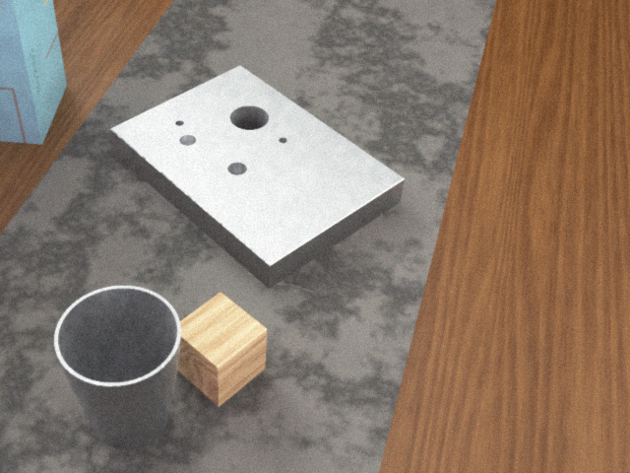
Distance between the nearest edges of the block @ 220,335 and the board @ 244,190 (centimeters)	3.5 cm
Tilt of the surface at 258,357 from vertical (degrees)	0 deg
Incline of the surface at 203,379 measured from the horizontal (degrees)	90 deg
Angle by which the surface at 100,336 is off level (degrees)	82 deg
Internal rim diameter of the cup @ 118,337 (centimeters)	4.5 cm
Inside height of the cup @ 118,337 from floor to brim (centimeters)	5.4 cm
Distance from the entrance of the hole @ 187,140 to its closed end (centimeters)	0.4 cm
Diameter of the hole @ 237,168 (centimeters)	1.0 cm
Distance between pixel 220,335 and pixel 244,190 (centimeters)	10.2 cm
